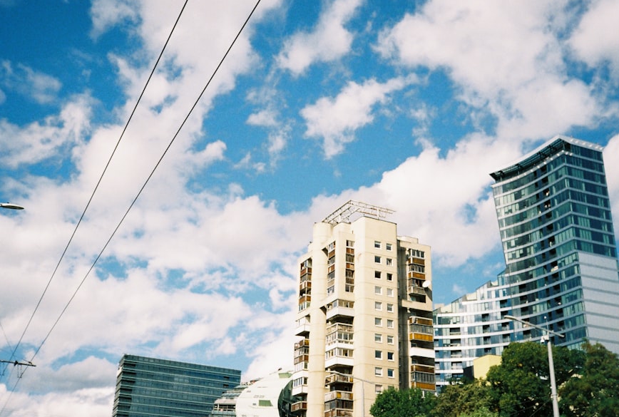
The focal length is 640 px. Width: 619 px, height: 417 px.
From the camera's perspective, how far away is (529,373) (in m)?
56.9

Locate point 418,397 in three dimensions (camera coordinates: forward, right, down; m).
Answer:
(68.55, 11.73, 20.32)

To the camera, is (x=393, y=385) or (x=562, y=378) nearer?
(x=562, y=378)

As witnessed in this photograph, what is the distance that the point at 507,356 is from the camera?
59414 mm

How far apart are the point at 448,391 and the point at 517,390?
875 cm

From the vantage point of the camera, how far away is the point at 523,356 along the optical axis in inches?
2281

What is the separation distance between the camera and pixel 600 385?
48.0m

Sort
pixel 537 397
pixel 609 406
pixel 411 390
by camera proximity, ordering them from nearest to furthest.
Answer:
pixel 609 406 < pixel 537 397 < pixel 411 390

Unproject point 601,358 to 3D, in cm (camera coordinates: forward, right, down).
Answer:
(4867, 2249, 1151)

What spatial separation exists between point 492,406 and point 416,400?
1086 centimetres

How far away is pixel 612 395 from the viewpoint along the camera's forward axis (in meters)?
47.2

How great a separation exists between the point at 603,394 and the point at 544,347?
11.8 metres

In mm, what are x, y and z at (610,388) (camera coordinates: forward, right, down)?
(47666, 22656, 13581)

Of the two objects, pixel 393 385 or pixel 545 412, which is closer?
pixel 545 412

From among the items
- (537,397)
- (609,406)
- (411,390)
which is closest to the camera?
(609,406)

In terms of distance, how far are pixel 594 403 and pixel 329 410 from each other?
1508 inches

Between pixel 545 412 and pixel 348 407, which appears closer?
pixel 545 412

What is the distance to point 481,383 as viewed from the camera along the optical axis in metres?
62.7

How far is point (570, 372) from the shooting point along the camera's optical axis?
187ft

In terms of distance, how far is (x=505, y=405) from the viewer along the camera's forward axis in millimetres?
56763

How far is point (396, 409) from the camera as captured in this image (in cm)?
6761

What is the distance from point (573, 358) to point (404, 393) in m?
18.8

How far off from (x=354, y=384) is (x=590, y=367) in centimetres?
3626
